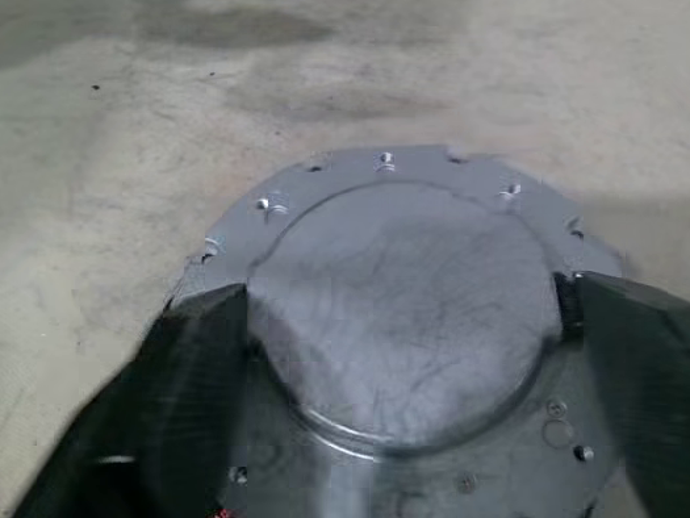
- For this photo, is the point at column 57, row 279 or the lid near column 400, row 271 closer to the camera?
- The lid near column 400, row 271
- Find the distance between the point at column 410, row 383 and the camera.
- ~8.9 cm
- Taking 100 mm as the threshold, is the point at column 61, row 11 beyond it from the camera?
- Yes
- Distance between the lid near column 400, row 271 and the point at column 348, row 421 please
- ~3.1 cm
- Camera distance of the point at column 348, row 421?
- ~8.6 cm
